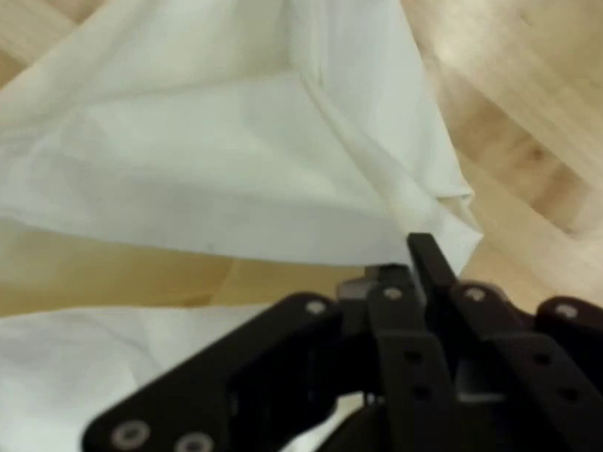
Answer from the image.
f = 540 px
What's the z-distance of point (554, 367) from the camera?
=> around 9.6cm
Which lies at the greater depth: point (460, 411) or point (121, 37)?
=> point (121, 37)
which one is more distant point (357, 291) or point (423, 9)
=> point (423, 9)
